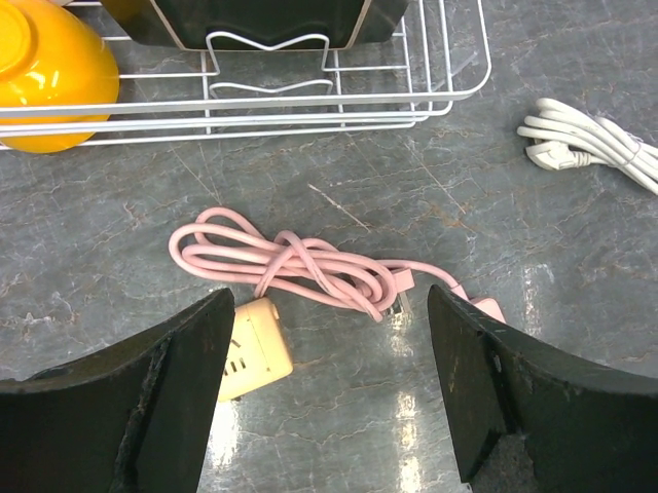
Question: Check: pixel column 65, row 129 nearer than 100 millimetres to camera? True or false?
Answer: False

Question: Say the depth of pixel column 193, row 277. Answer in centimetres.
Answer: Pixel column 193, row 277 sits about 32.8 centimetres away.

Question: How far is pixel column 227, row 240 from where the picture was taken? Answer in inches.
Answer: 13.1 inches, roughly.

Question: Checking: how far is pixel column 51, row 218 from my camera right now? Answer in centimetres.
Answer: It's 31.9 centimetres away.

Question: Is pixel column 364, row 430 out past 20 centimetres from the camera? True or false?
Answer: True

